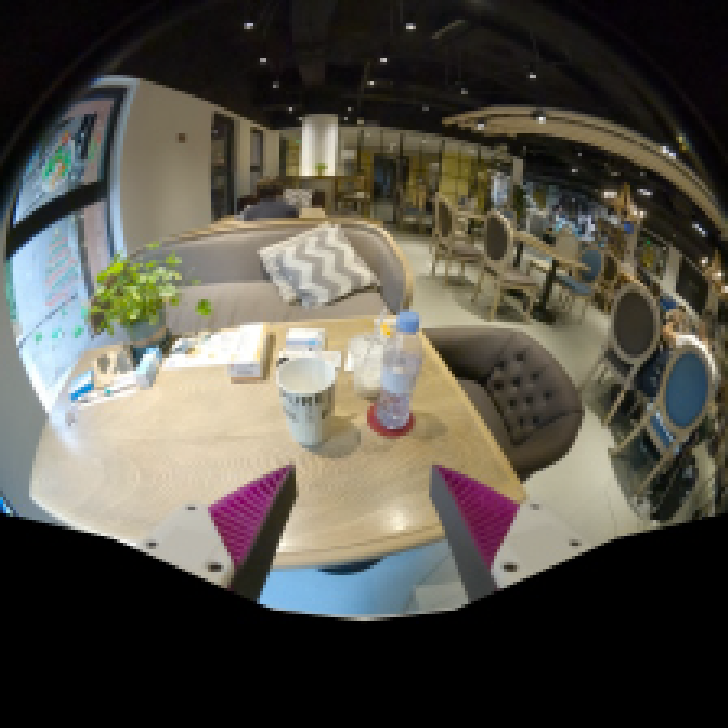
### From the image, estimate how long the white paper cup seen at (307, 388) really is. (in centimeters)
14 cm

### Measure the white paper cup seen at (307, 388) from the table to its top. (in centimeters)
13 cm

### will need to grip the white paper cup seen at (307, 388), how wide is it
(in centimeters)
7 cm

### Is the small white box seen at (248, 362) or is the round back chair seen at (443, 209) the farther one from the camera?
the round back chair

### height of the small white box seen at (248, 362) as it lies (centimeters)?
5 cm

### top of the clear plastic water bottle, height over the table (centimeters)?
21 cm

